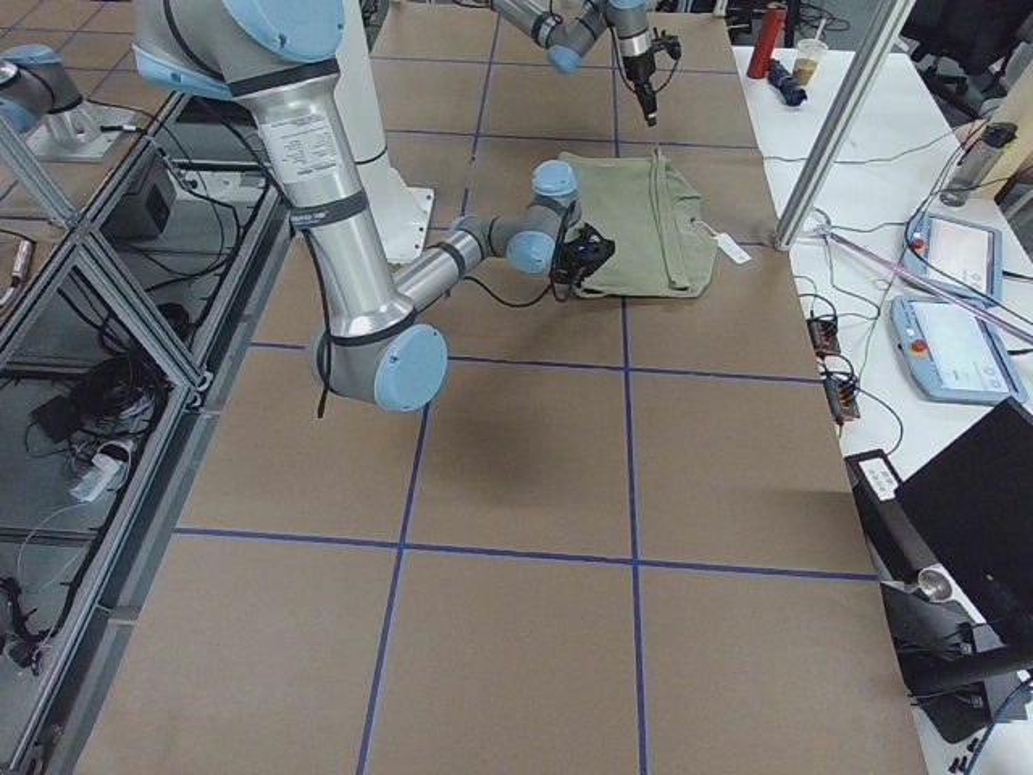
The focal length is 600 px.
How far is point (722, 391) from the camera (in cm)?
120.5
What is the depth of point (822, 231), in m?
1.623
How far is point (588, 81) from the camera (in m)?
1.878
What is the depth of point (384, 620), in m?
0.951
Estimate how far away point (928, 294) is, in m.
1.458
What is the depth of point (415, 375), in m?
0.765
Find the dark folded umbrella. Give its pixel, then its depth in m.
(778, 75), 2.036 m
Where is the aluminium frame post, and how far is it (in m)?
(886, 26), 1.018 m
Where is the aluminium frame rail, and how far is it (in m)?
(78, 225), 1.542 m
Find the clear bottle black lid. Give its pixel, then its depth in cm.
(977, 157), 163.9 cm
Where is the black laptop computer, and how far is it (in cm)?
(975, 496), 85.8 cm
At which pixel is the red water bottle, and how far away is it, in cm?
(772, 25), 193.6 cm
